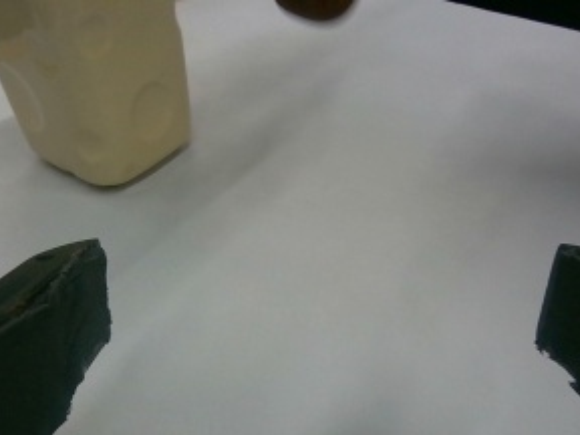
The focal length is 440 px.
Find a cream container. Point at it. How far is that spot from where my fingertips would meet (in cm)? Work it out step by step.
Where the fingertips would meet: pixel (319, 271), depth ≈ 11.4 cm
Cream container: pixel (97, 91), depth ≈ 21.3 cm
Ahead = object depth - fingertip depth = 21.3 - 11.4 = 9.9 cm
Right of the fingertips ≈ -10.0 cm
Down from the fingertips ≈ -8.1 cm
Straight-line distance = √(ahead² + right² + down²) = √(9.9² + (-10.0)² + (-8.1)²) = 16.2 cm
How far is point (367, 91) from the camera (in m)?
0.363
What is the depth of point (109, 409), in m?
0.172
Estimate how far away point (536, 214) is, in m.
0.266
